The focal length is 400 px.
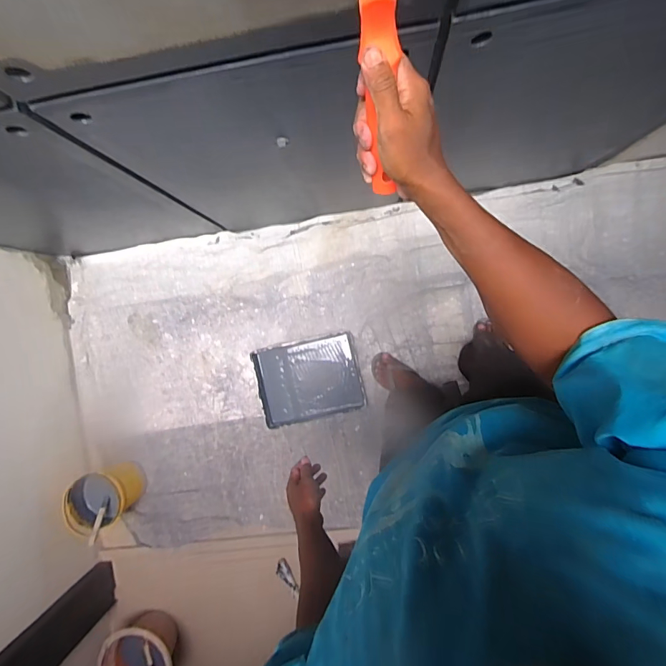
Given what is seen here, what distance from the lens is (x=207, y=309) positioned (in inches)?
54.66

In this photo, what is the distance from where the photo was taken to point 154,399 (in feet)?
4.852

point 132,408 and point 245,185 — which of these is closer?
point 245,185

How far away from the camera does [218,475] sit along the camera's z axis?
1399 millimetres

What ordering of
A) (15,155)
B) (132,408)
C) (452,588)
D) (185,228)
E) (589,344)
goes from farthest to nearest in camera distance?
1. (132,408)
2. (185,228)
3. (15,155)
4. (589,344)
5. (452,588)

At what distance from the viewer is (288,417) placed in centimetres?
138.9

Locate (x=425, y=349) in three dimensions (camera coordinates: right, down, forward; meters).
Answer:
(0.308, 0.054, 1.337)

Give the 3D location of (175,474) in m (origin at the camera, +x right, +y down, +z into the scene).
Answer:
(-0.565, 0.506, 1.428)

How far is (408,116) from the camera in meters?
0.324

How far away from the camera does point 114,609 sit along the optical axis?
1457 millimetres

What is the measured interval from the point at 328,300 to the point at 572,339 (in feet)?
3.348

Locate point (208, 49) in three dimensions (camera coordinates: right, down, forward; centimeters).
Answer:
(-20.9, -47.7, 67.3)

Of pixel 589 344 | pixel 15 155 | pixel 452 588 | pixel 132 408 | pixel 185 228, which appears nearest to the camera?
pixel 452 588

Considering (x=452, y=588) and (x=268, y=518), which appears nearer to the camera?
(x=452, y=588)

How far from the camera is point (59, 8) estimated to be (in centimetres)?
41.4

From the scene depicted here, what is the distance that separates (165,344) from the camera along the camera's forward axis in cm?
141.6

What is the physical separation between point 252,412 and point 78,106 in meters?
1.008

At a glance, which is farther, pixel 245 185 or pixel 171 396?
pixel 171 396

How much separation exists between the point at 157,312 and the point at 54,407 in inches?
18.34

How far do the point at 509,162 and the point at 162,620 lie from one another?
1.987 metres

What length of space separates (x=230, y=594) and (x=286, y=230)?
1.410m

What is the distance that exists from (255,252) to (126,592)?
1.349 meters

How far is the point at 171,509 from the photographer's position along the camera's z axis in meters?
1.417
